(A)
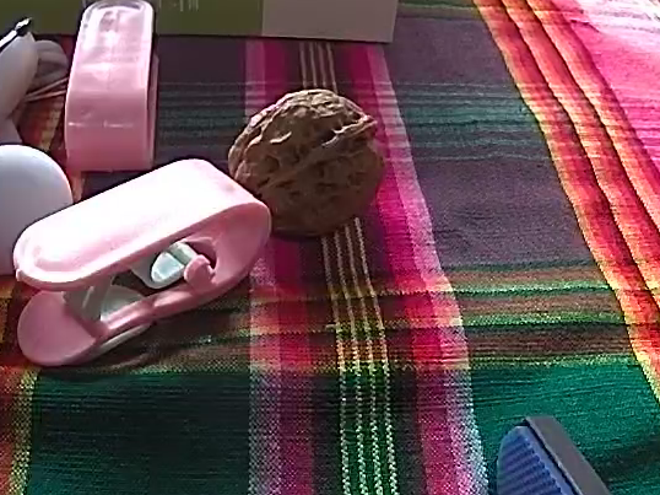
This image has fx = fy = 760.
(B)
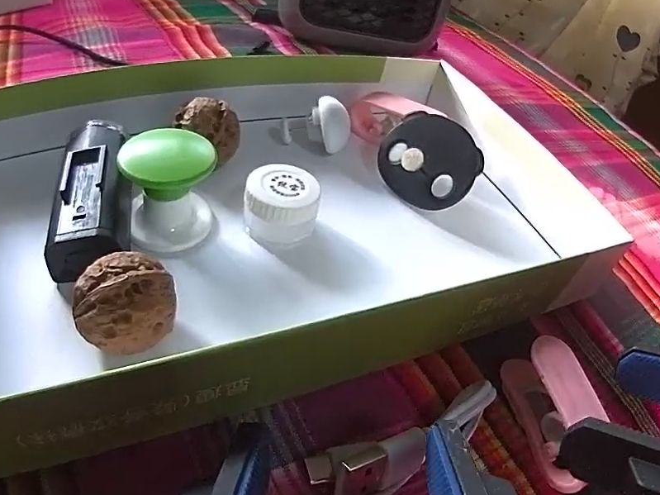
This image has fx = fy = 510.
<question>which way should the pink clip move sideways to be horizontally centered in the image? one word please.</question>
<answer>left</answer>
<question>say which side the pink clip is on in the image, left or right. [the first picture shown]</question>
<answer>left</answer>
